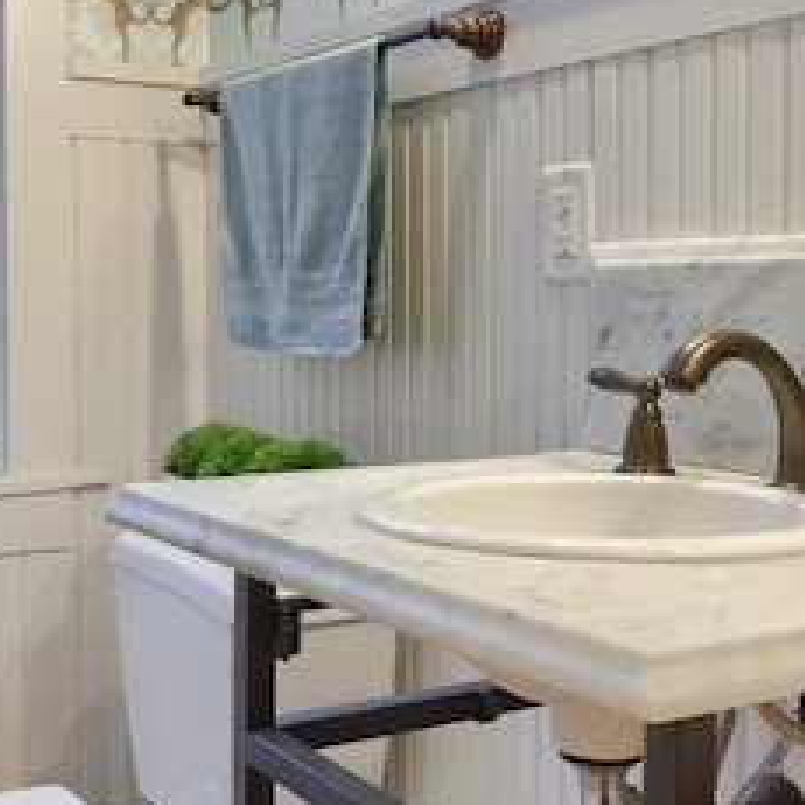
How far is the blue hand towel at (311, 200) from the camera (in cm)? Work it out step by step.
Opposite edges: (305, 59), (303, 358)
Actual size ≈ 36.8 cm
Size in pixels = √((305 − 303)² + (358 − 59)²) = 299 px
Focal length ≈ 1390 px
Depth = focal length × actual size ÷ size in pixels = 1390 × 36.8 ÷ 299 = 171.1 cm
